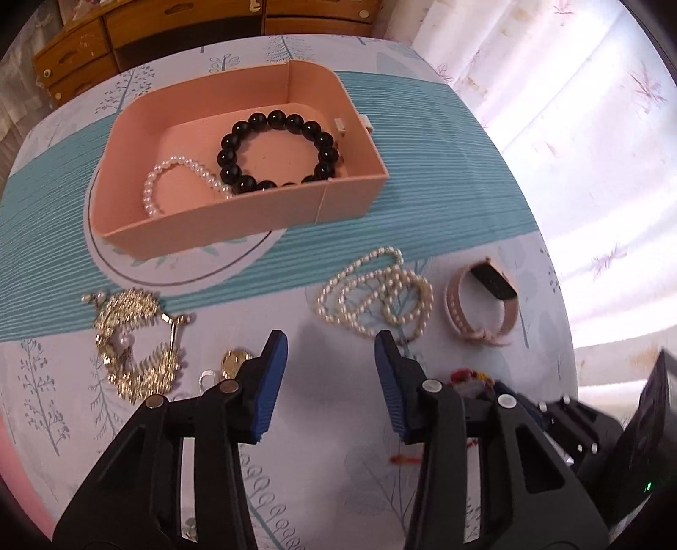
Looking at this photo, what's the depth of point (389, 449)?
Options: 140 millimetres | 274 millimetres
140 millimetres
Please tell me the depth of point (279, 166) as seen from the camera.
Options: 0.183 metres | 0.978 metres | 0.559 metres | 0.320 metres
0.183 metres
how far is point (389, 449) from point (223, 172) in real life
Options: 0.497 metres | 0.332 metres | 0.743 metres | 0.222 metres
0.222 metres
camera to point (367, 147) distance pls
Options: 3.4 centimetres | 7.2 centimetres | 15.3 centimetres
15.3 centimetres
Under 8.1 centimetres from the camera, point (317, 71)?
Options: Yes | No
No
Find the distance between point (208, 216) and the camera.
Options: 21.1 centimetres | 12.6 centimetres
12.6 centimetres
